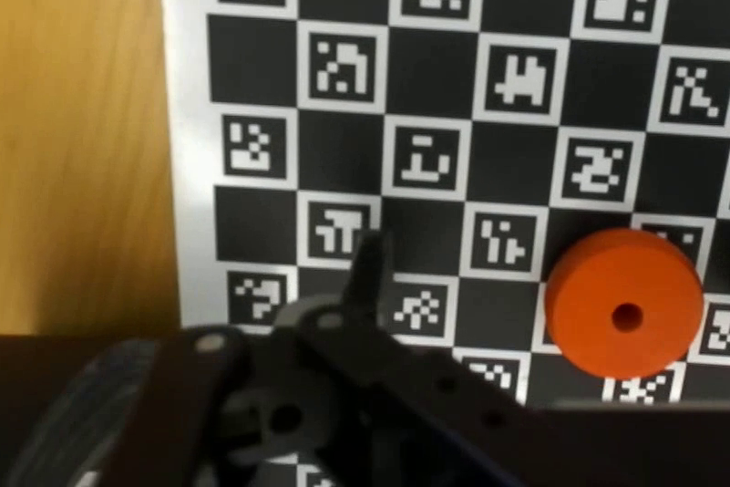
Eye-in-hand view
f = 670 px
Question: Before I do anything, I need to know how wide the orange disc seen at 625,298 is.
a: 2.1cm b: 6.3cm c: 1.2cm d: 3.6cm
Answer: d

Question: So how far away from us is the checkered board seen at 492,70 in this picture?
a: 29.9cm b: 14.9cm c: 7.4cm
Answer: b

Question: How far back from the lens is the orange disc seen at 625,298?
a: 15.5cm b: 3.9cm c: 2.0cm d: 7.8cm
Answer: a

